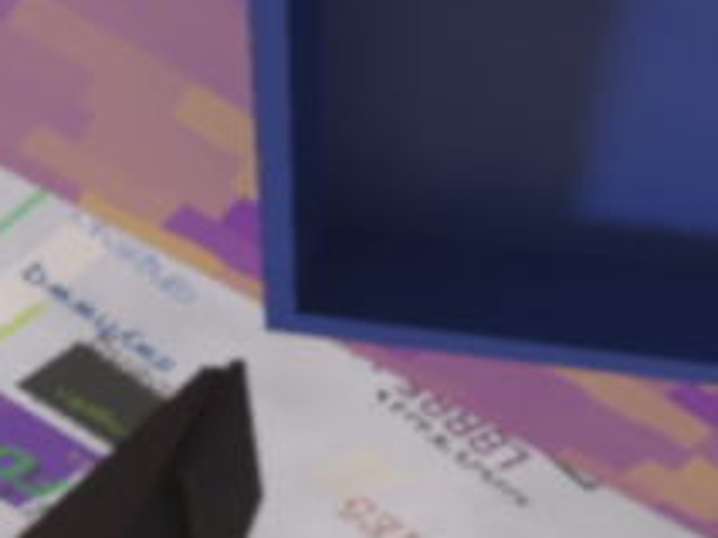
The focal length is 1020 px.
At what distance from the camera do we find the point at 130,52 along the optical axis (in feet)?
0.57

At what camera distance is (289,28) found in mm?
136

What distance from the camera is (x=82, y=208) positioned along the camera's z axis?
0.20 meters

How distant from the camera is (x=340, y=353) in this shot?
0.22 meters

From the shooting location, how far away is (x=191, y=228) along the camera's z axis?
0.651 ft
